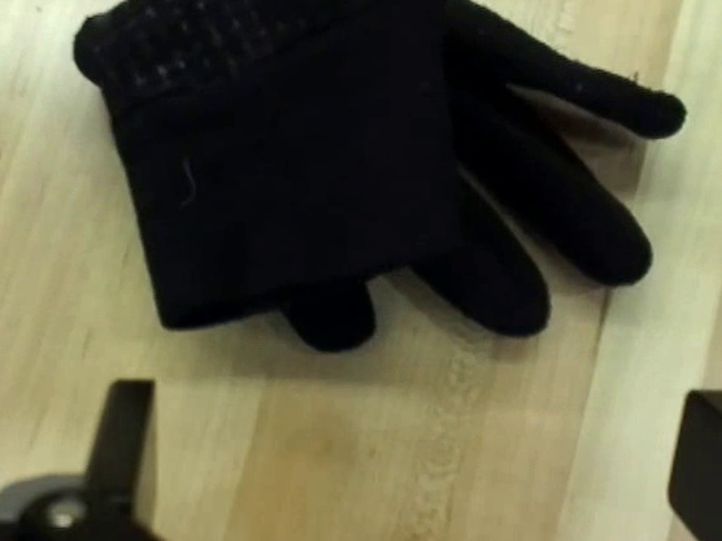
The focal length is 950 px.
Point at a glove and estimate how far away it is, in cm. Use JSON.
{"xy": [264, 60], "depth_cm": 21.5}
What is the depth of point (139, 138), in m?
0.23
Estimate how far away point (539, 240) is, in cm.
24.8
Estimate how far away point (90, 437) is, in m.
0.24
